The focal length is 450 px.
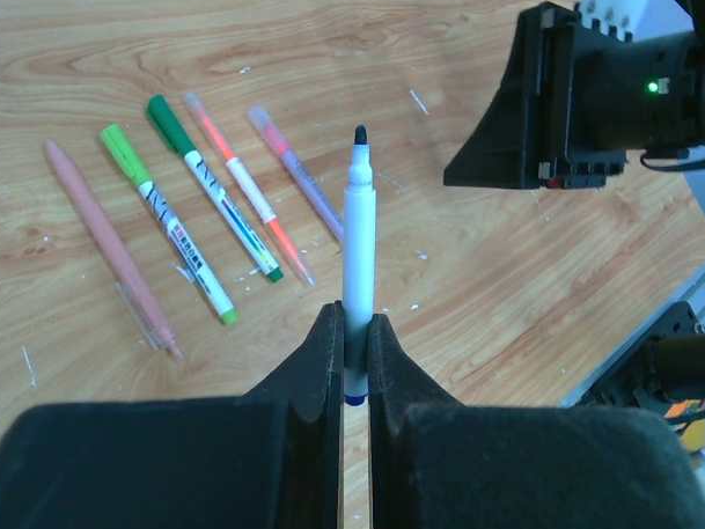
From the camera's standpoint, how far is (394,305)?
34.1cm

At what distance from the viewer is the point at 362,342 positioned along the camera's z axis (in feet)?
0.367

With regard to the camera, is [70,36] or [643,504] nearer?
[643,504]

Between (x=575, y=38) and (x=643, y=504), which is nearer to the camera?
(x=643, y=504)

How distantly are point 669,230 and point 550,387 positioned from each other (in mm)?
298

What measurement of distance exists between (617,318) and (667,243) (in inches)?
5.99

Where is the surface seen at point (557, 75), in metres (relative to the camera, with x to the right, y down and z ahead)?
(0.111, -0.103, 0.241)

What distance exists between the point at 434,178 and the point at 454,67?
13.0 centimetres

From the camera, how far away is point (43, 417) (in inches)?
1.34

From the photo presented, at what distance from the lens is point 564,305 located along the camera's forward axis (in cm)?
42.4

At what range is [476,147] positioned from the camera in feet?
0.993

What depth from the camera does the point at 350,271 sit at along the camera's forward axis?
0.407 ft

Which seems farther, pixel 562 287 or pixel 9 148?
pixel 562 287

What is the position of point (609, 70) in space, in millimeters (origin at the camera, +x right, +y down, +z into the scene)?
(134, -101, 230)

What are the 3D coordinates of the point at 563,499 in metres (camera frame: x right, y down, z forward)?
(0.014, 0.015, 0.029)

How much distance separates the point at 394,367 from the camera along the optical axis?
95mm

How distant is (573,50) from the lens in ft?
0.762

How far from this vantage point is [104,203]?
27.0 cm

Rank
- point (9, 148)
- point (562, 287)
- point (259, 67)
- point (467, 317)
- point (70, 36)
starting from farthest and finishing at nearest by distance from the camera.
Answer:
point (562, 287) → point (467, 317) → point (259, 67) → point (70, 36) → point (9, 148)

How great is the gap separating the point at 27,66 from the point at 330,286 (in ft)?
0.751

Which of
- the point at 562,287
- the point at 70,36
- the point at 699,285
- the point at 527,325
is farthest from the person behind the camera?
the point at 699,285

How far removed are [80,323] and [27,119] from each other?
123mm

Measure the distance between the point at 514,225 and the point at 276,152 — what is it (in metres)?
0.232
